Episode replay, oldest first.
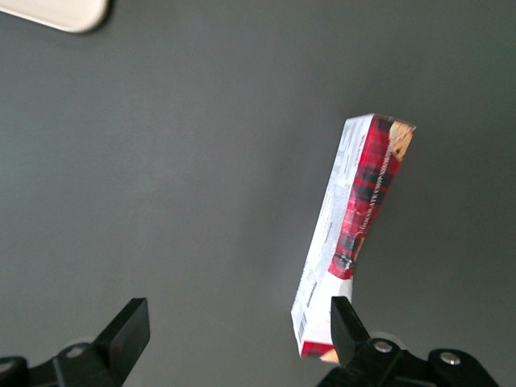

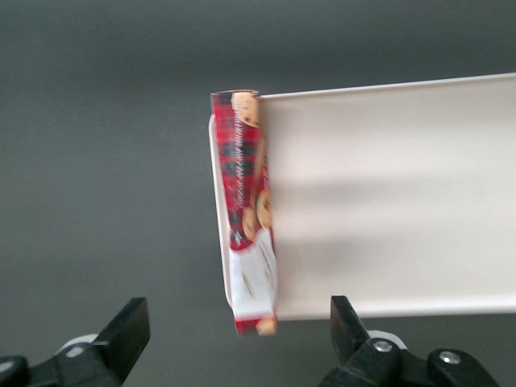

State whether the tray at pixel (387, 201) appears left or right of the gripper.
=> Right.
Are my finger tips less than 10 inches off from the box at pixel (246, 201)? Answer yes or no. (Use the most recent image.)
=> Yes.
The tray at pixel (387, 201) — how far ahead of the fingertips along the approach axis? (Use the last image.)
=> Close to 8 inches.
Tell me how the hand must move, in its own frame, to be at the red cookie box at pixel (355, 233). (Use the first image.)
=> It needs 4 inches right, 0 inches up and 4 inches forward.
